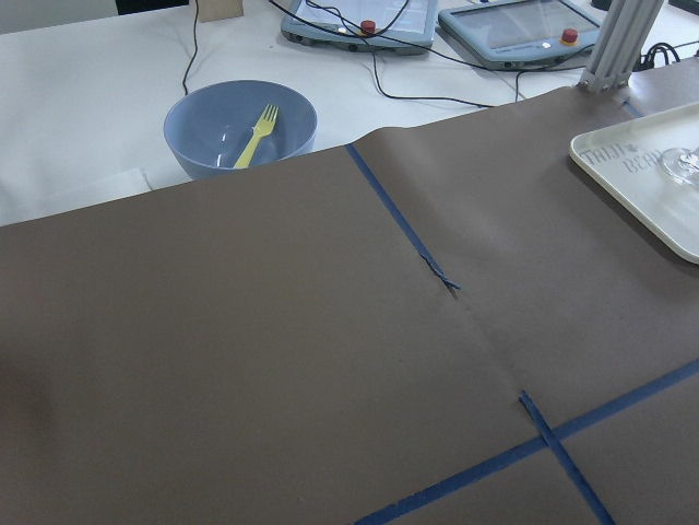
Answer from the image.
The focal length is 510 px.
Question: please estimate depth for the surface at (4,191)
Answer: 69.4 centimetres

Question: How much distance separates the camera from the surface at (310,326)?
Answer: 45.4 centimetres

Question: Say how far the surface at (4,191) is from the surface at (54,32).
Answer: 46.5 centimetres

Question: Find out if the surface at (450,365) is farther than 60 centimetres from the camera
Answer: nope

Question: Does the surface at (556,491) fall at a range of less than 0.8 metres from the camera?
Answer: yep

